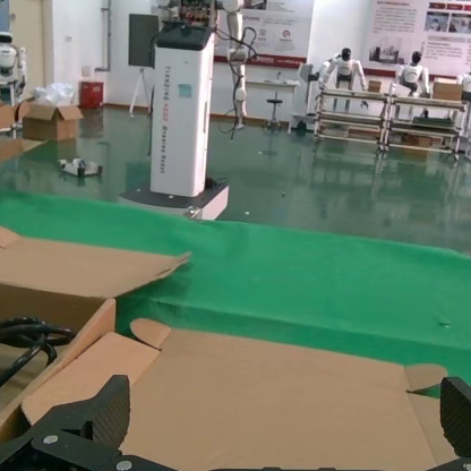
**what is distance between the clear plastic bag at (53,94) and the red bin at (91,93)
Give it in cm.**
135.6 cm

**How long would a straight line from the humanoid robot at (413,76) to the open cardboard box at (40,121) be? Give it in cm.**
497.9 cm

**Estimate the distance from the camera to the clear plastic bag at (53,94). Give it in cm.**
561.1 cm

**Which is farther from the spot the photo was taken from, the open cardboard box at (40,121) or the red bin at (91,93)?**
the red bin

